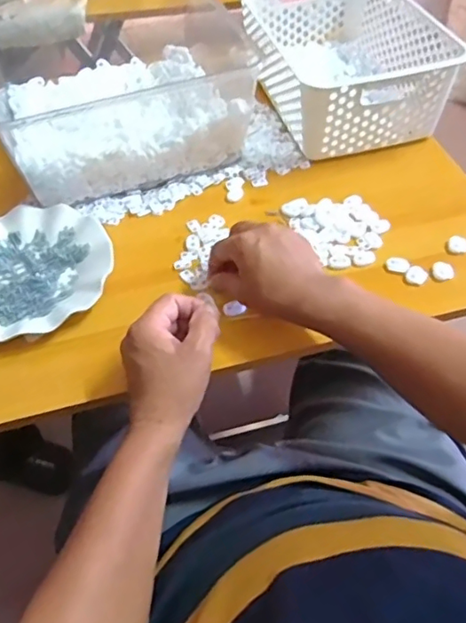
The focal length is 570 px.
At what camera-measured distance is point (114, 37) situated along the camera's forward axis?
4.531 ft

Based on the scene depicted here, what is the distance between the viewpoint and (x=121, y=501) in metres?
0.40

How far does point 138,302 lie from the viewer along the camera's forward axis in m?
0.58

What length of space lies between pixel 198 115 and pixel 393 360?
388 mm

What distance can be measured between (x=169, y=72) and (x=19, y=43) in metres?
0.38

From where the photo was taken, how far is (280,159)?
0.72 m

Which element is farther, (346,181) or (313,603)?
(346,181)

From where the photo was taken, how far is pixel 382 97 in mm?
776

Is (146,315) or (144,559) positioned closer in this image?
(144,559)

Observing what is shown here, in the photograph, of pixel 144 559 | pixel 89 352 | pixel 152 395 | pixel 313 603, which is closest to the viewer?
pixel 313 603

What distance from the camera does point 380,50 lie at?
2.756 ft

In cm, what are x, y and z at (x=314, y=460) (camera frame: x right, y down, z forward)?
(7.3, 13.4, 52.2)

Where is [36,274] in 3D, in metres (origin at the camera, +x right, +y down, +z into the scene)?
(-0.209, -0.040, 0.601)

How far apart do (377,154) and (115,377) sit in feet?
1.46

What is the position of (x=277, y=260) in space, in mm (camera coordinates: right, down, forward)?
(38, -45, 508)

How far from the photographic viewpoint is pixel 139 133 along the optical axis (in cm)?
67.2

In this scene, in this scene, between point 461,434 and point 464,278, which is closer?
point 461,434

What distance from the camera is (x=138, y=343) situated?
46.0 centimetres

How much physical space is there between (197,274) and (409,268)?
218 mm

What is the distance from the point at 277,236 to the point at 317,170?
23.2 cm

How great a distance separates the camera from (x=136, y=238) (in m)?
0.64

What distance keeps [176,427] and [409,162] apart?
1.601 feet

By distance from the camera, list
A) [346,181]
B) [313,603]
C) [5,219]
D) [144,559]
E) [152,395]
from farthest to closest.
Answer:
[346,181]
[5,219]
[152,395]
[144,559]
[313,603]
